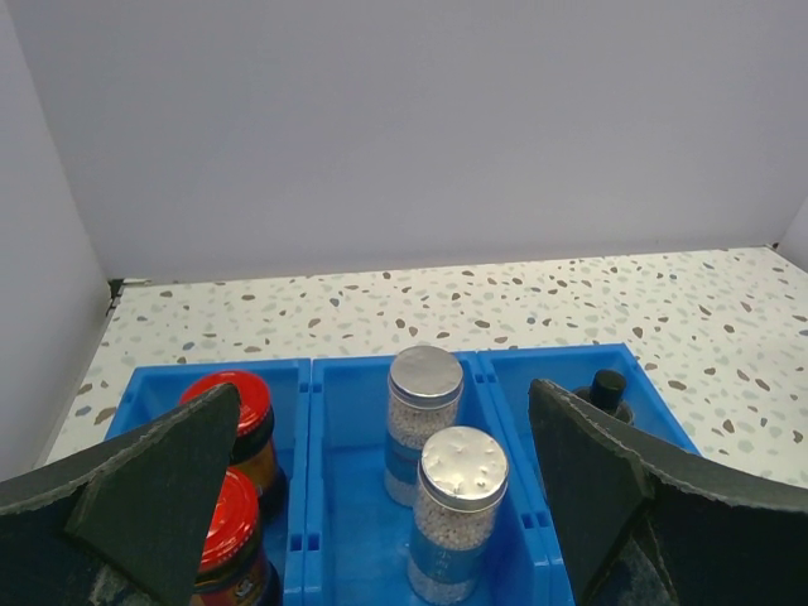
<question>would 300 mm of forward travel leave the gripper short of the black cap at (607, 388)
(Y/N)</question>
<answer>N</answer>
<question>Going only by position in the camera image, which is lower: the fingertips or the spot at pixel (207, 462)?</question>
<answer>the spot at pixel (207, 462)</answer>
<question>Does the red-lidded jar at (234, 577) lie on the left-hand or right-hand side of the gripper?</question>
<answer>left</answer>
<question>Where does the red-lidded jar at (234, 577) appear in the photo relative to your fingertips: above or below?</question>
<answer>below</answer>
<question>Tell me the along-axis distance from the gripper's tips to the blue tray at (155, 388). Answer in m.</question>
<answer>approx. 0.151 m</answer>
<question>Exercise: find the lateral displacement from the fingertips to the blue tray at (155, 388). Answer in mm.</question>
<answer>left 213 mm</answer>
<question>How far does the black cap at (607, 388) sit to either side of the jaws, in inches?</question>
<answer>right 6.5 in</answer>
